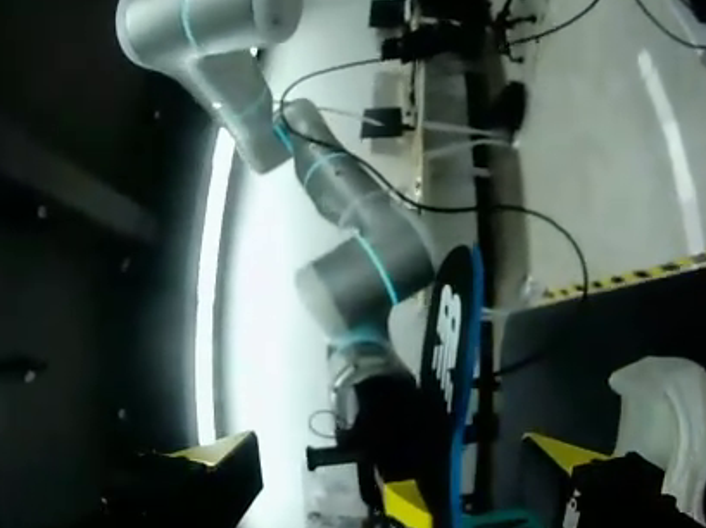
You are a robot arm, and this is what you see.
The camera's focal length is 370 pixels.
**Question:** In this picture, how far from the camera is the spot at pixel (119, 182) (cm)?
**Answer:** 271

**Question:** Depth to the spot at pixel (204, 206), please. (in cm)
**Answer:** 288

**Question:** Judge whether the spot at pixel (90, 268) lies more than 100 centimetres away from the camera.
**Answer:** Yes.

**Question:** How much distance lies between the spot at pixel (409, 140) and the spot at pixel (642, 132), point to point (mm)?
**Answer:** 2387

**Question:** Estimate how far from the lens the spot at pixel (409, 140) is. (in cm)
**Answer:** 330

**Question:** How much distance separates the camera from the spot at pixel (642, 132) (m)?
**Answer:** 1.08

